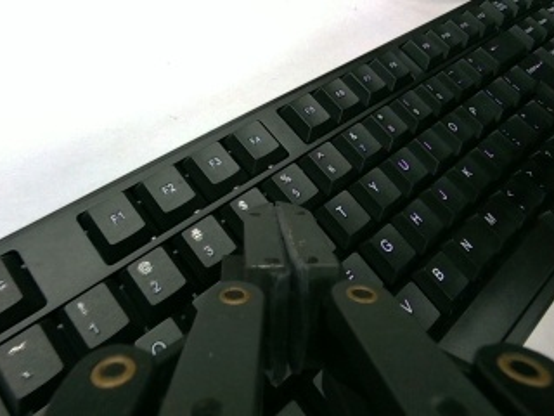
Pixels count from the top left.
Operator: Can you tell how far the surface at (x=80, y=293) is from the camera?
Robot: 102 mm
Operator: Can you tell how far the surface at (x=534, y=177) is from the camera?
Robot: 173 mm
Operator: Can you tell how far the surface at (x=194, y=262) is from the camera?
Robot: 113 mm
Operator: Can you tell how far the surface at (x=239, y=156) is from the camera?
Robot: 137 mm
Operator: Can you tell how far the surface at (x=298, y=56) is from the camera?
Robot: 202 mm
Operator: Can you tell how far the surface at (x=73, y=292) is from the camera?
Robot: 101 mm
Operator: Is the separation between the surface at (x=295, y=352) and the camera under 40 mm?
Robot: no
